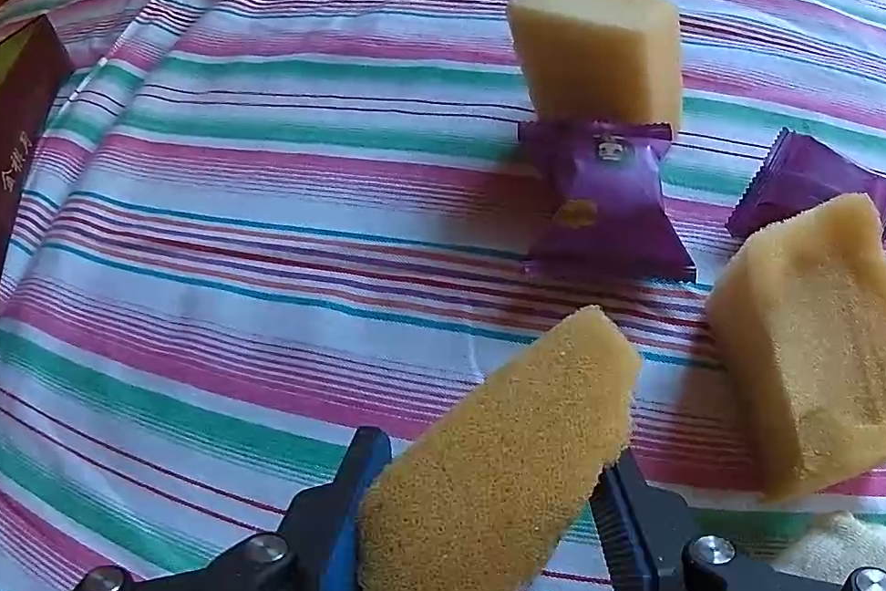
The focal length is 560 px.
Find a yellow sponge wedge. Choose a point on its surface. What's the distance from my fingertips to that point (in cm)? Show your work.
Where the fingertips would meet: at (491, 447), depth ≈ 12.9 cm
Yellow sponge wedge: at (499, 532), depth ≈ 8.9 cm
Ahead = object depth − fingertip depth = 8.9 − 12.9 = -4.0 cm
Right of the fingertips ≈ 0.1 cm
Down from the fingertips ≈ 0.4 cm
Straight-line distance = √(ahead² + right² + down²) = √((-4.0)² + 0.1² + 0.4²) = 4.0 cm
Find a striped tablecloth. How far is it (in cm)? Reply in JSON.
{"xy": [272, 222], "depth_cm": 21.1}
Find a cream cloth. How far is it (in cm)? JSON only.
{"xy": [846, 550], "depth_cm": 10.3}
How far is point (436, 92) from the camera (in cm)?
24.4
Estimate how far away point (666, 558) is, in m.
0.074
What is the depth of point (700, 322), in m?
0.180
